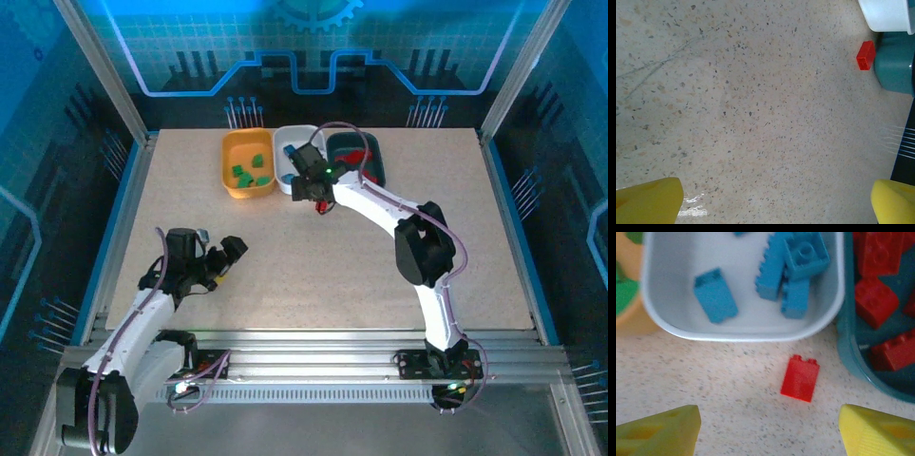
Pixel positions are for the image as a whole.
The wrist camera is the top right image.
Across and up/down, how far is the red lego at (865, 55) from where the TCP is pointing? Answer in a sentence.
Along its own axes, the gripper should go toward the red lego at (865, 55) by 5.8 inches to the right and 0.9 inches up.

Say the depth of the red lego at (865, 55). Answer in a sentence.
From the lens, the red lego at (865, 55) is about 12.4 inches away.

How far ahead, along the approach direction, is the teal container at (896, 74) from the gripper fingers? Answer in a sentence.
In the pointing direction, the distance still to close between the jaws and the teal container at (896, 74) is 11.2 inches.

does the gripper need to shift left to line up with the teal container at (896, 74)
no

